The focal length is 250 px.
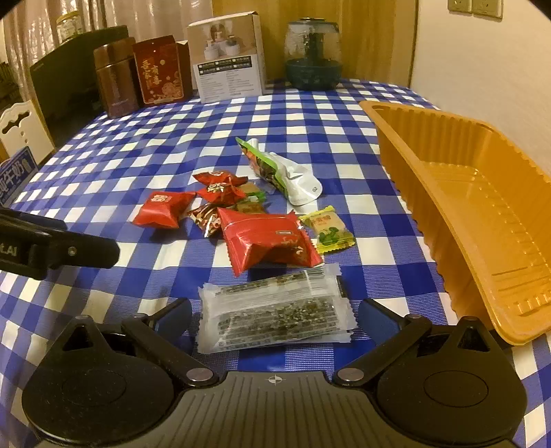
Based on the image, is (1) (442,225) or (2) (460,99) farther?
(2) (460,99)

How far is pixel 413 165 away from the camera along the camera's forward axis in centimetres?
15.1

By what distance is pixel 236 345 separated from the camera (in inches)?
5.05

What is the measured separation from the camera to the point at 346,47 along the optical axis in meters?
0.485

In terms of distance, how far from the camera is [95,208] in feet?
0.817

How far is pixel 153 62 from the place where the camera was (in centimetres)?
41.6

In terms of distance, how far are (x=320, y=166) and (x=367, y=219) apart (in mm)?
89

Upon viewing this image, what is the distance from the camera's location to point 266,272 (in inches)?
6.99

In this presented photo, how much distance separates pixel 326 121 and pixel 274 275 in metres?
0.283

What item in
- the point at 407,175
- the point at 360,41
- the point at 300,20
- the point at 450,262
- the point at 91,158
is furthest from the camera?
the point at 360,41

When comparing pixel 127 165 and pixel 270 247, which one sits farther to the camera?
pixel 127 165

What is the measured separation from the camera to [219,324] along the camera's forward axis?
0.134 metres

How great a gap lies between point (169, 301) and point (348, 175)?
0.206 m

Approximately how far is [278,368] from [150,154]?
0.328 meters

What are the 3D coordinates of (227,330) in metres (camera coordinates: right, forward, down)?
(-0.026, 0.132, 0.050)

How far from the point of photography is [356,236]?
0.647 feet

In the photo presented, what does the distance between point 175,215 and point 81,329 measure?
154 mm

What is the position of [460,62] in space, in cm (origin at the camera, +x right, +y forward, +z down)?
(36.8, 31.6, -34.8)

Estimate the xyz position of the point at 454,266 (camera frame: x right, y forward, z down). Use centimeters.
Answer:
(11.3, 13.3, 1.7)

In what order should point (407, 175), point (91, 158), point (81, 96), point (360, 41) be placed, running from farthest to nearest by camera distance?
point (81, 96) > point (360, 41) > point (91, 158) > point (407, 175)

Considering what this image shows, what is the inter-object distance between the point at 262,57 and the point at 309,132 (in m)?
0.273

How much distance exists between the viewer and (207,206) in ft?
0.686
